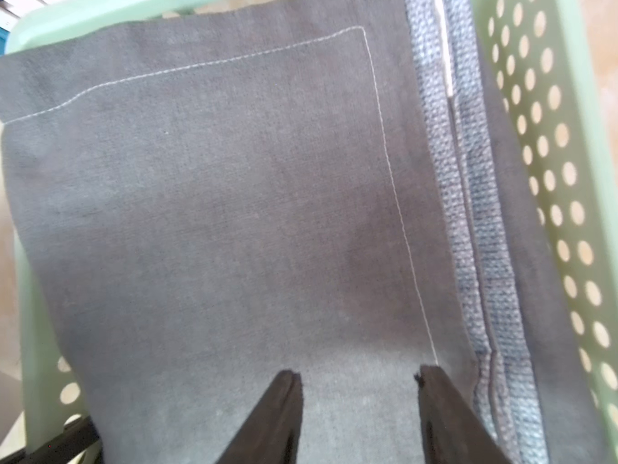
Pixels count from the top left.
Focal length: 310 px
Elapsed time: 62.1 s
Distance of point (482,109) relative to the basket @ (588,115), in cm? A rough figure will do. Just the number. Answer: 4
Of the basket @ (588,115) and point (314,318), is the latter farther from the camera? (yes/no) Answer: yes
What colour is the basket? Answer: The basket is light green.
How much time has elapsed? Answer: 62.1 s
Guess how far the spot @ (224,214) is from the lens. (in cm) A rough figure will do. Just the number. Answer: 14
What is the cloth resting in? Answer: A perforated plastic basket
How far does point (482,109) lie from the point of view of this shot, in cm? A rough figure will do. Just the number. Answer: 11
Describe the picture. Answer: A dark grey piece of fabric with pale stitching and a textured trim lies in a plastic container with round holes in its sides, with two dark gripper fingers at the bottom edge.
